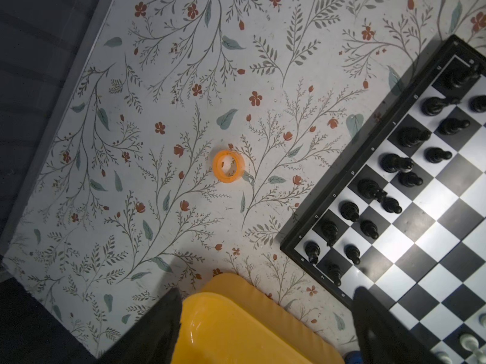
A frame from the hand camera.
Along where the gripper points, the separation between its tips and the white pawn near (469, 343) is 6.4 cm.
For the jaws to point directly at the white pawn near (469, 343), the camera frame direction is down.
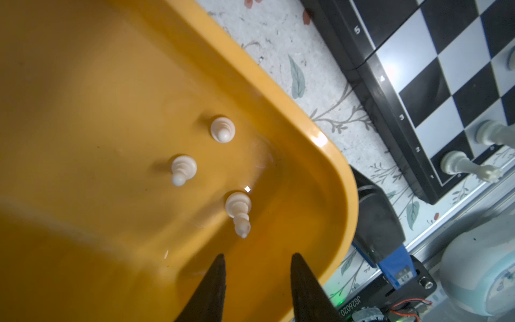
Along where the gripper points, the separation between its tips and the white chessman near (456, 163) is 5.9 cm.
For the jaws to point directly at the yellow tray near (120, 76), the camera frame direction is up.
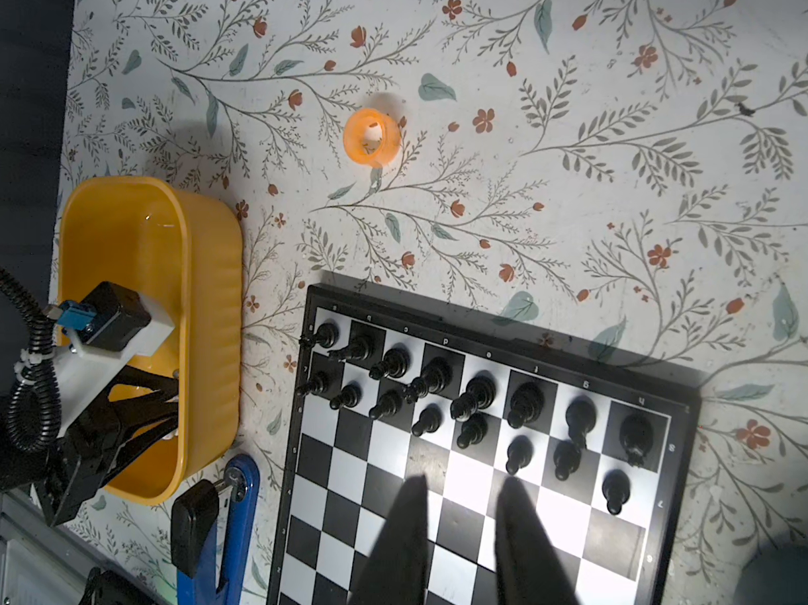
Along where the gripper points, the separation between its tips and the blue stapler near (205, 593) is 15.3 cm.
For the jaws to point directly at the blue stapler near (205, 593), the camera frame direction is down.
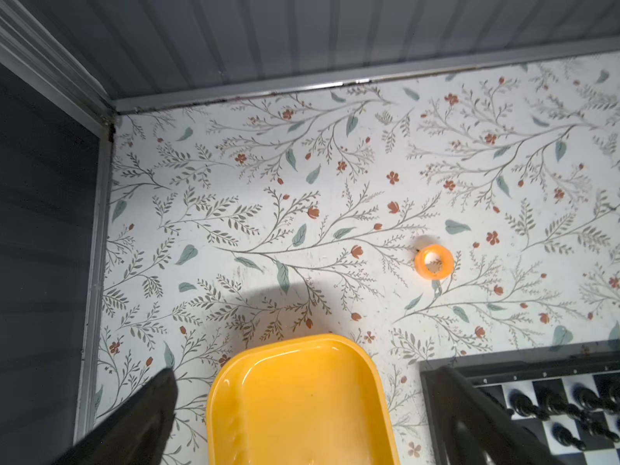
Along where the gripper points, the separation between its tips and the yellow tray near (298, 405) is 11.8 cm.
For the jaws to point directly at the yellow tray near (298, 405), the camera frame direction is down.
